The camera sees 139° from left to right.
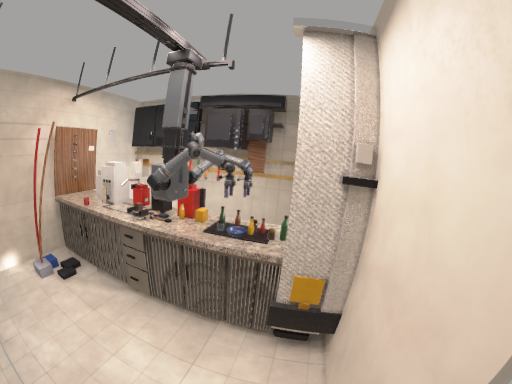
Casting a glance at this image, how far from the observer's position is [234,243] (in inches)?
64.35

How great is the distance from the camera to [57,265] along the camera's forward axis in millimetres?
1883

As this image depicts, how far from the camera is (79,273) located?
1.950 meters

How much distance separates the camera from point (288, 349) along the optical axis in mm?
1485

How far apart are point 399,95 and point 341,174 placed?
2.024ft

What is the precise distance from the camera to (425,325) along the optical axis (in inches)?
15.83

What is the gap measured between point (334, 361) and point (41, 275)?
3.323 m

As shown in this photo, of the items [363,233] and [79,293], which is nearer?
[363,233]

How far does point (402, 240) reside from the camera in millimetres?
720

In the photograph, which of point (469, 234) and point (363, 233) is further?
point (363, 233)

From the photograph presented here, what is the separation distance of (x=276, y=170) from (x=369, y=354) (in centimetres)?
298.7

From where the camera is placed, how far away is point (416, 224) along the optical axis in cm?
62.7

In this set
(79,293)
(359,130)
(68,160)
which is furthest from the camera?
(68,160)

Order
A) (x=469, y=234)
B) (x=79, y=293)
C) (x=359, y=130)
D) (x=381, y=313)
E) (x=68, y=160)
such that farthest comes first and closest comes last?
(x=68, y=160) > (x=79, y=293) > (x=359, y=130) > (x=381, y=313) > (x=469, y=234)

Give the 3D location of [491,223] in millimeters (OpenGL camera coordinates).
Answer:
(527, -70, -253)

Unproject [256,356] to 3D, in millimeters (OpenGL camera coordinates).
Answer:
(4, -1378, -1393)

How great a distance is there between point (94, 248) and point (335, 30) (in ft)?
10.980

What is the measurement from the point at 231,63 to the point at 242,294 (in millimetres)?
1991

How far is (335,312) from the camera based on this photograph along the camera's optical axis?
53.39 inches

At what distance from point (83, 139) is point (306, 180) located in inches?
137.03

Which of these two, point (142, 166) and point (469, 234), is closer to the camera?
point (469, 234)

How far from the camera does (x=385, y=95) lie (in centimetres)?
100.7

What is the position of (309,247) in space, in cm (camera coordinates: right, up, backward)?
(36.7, -38.0, -138.1)
